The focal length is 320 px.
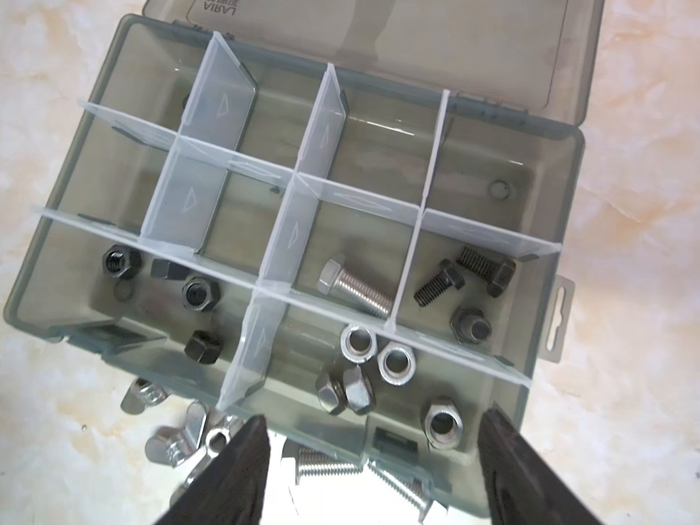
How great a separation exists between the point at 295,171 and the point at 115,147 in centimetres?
14.9

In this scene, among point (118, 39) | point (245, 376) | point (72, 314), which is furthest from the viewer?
point (72, 314)

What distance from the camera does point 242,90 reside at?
0.235 metres

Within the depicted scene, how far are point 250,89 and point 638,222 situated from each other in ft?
0.942

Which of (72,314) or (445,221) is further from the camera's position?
(72,314)

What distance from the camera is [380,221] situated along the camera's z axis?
0.225 m

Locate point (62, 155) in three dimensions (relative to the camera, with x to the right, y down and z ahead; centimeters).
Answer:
(-22.7, -8.0, 27.4)

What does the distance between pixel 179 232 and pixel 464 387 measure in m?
0.206

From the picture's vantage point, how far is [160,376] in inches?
7.62

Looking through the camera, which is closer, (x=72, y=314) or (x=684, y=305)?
(x=684, y=305)

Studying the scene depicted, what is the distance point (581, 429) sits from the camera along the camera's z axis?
7.66 inches

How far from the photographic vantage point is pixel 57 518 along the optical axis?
0.802ft

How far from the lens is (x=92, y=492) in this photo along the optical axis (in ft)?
0.795

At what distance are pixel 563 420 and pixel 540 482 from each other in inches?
6.74

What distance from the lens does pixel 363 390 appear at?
0.193 meters

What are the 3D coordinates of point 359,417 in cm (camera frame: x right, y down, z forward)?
(0.7, 9.3, 21.0)

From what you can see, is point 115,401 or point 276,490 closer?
point 276,490

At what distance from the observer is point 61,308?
0.775 feet

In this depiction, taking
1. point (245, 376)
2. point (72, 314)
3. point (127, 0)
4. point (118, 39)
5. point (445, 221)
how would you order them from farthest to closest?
point (127, 0), point (72, 314), point (118, 39), point (245, 376), point (445, 221)

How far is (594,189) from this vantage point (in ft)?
0.678

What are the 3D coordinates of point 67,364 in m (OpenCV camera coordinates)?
(-0.204, 0.069, 0.255)

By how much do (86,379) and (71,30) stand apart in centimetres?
26.6

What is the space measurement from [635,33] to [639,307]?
18.4 centimetres
